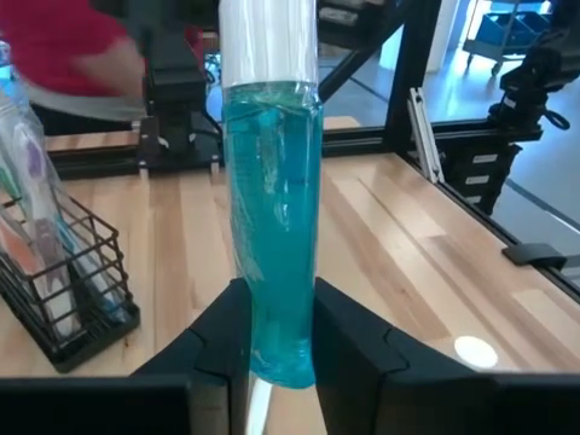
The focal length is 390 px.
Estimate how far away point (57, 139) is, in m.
0.71
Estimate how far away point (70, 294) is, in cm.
28.7
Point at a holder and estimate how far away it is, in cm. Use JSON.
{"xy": [105, 322], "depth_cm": 32.4}
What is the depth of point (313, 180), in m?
0.09
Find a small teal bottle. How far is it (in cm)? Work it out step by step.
Location: (272, 106)
Edges: (230, 195), (318, 192)
Apparent size = √((318 − 230)² + (195 − 192)²) = 88 px
Actual size ≈ 1.9 cm
Distance = focal length × actual size ÷ apparent size = 390 × 1.9 ÷ 88 = 8.4 cm
